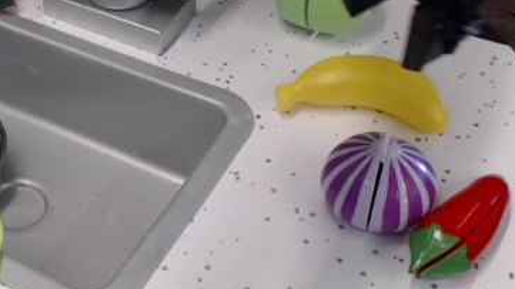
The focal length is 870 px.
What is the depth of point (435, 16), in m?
0.403
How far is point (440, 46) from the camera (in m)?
0.441
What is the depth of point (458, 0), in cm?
40.2
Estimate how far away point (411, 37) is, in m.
0.430
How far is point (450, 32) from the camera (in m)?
0.418
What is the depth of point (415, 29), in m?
0.422
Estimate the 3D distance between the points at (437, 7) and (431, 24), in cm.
0.8
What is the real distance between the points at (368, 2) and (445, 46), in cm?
5.5
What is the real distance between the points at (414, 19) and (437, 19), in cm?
1.6
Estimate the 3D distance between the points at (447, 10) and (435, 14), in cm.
0.6
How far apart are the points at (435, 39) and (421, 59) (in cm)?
1.8
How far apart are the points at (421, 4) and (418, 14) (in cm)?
0.5
